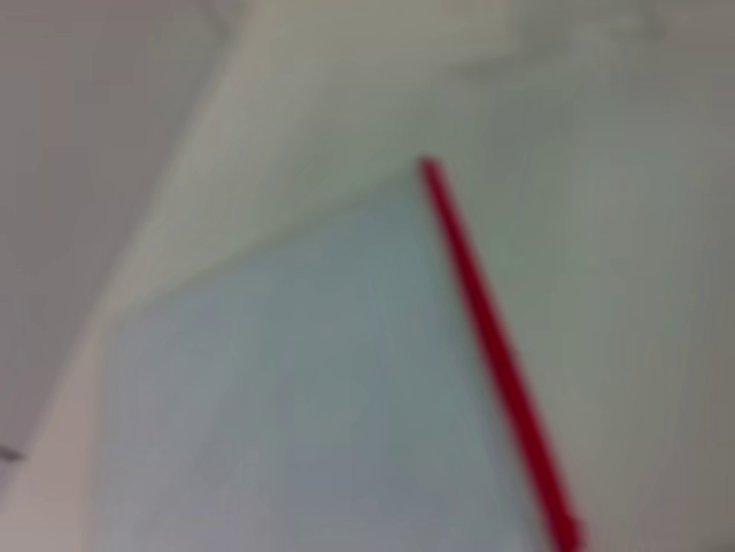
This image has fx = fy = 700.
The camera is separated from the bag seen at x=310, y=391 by 39.0 centimetres.
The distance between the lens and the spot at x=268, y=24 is 66.7 centimetres.
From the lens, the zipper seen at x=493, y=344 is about 34.8 centimetres away.
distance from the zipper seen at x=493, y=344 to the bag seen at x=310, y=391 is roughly 10.7 centimetres
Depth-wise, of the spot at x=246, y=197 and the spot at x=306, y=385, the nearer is the spot at x=306, y=385.
